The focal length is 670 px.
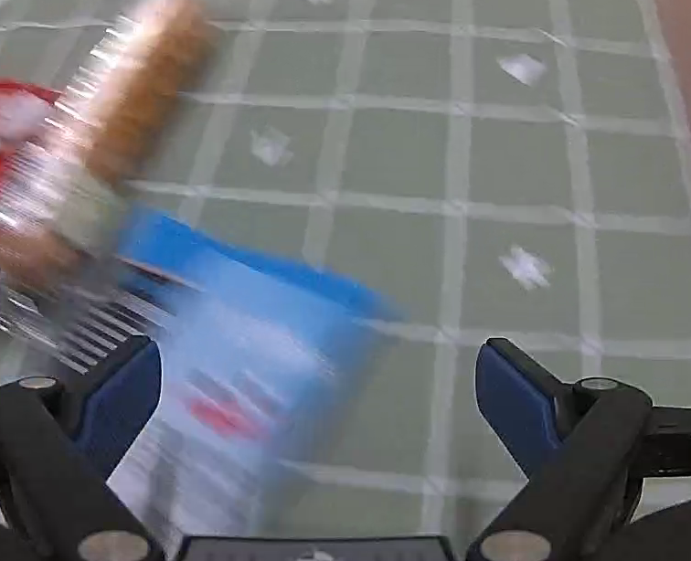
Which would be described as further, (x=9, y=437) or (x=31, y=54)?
(x=31, y=54)

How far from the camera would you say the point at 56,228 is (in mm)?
218

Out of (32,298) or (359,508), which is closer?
(359,508)

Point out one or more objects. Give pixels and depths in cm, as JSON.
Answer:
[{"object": "blue packet", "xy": [245, 358], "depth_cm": 21.6}]

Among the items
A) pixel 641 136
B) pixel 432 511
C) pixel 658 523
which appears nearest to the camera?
pixel 658 523

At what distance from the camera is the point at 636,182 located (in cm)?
24.2

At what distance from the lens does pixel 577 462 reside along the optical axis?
0.075 metres

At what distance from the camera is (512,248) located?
23.2cm

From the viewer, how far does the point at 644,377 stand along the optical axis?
20.4 cm

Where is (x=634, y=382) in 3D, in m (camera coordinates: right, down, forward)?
(0.092, 0.034, 0.203)

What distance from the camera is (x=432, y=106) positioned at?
26.7 cm

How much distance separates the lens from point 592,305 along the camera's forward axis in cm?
21.8

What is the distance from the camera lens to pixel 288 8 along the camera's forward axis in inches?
12.05

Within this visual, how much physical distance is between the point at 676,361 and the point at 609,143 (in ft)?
0.306

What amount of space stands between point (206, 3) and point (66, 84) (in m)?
0.081

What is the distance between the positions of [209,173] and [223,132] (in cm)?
2.1

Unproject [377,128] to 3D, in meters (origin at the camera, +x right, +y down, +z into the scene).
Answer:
(0.013, -0.059, 0.263)

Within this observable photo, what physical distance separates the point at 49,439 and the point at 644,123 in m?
0.254
